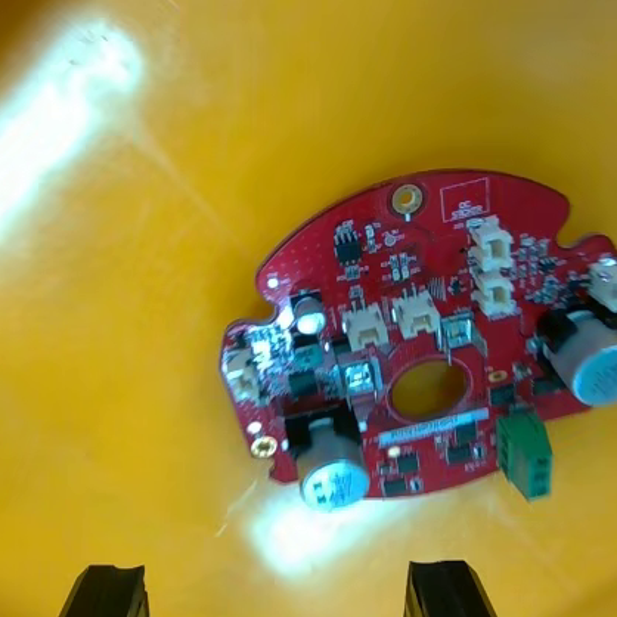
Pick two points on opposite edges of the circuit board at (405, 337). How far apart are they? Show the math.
Real size ≈ 8.5 cm
Endpoints: (231, 394), (588, 279)
Size in the image = sqrt((588 - 231)^2 + (394 - 279)^2) = 375 px
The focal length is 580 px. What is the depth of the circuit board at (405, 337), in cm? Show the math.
Depth = focal length * real size / size in the image = 580 * 8.5 / 375 = 13.1 cm
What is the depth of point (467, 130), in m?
0.12
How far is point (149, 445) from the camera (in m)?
0.15
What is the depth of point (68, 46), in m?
0.11
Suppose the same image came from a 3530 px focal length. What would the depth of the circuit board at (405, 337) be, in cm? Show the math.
Depth = focal length * real size / size in the image = 3530 * 8.5 / 375 = 80.0 cm
